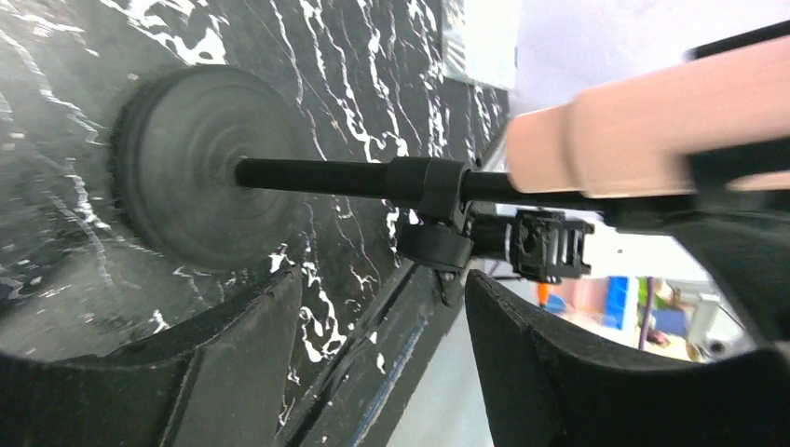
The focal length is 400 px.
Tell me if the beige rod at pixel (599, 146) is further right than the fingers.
yes

